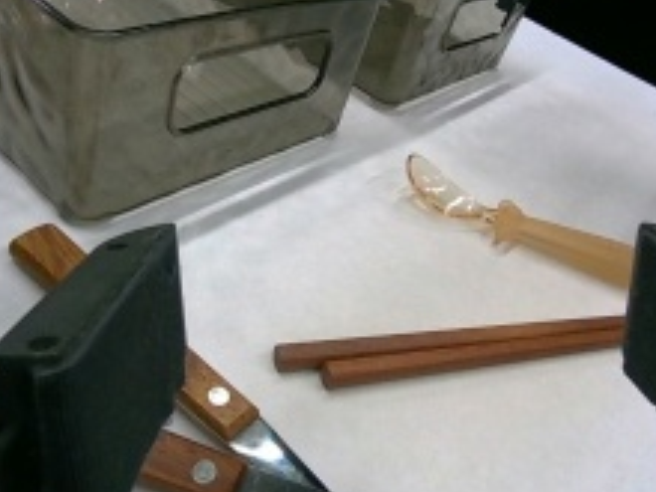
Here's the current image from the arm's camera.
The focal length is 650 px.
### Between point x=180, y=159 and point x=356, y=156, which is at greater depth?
Point x=356, y=156

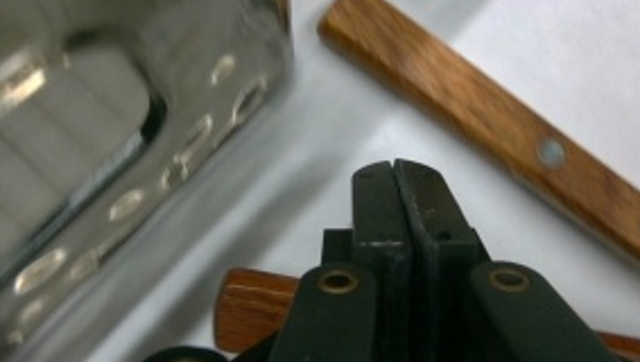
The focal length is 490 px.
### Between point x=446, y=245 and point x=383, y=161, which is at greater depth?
Point x=383, y=161

